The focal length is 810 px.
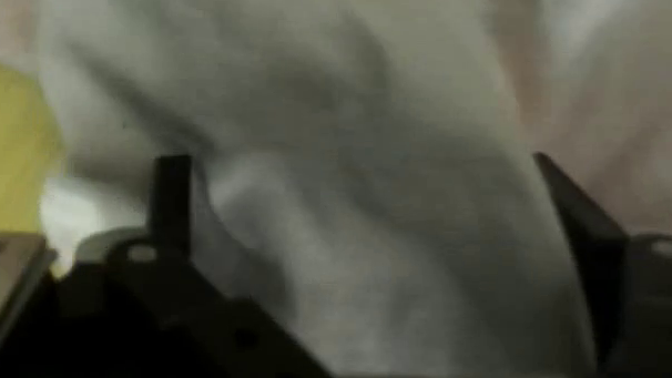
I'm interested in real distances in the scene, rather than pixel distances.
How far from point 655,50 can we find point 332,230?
0.082 m

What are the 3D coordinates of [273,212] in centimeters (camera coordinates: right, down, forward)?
(-1.2, 0.4, 15.9)

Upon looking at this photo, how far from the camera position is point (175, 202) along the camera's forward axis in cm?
13.9

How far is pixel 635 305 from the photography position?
11.1 cm

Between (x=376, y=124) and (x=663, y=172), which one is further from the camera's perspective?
(x=663, y=172)

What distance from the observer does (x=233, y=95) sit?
6.15 inches

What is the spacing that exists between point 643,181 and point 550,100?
26 millimetres

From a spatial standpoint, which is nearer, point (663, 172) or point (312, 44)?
point (312, 44)

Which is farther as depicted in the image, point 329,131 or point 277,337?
point 329,131

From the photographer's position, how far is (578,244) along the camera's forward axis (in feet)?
0.481

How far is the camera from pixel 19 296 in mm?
106

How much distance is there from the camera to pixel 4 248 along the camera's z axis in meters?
0.114

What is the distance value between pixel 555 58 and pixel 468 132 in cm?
4.7

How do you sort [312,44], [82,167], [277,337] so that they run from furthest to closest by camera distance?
[82,167]
[312,44]
[277,337]

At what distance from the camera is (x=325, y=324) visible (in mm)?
160

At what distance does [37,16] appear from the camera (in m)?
0.160

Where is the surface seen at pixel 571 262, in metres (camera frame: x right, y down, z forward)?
(0.040, 0.012, 0.149)

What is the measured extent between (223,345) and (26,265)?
36mm

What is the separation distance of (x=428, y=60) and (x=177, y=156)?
0.167 feet

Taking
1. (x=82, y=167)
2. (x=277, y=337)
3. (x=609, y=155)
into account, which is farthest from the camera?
(x=609, y=155)

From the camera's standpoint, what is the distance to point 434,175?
153mm

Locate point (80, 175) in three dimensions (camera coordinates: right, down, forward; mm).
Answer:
(-55, -3, 171)

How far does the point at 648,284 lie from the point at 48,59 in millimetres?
116
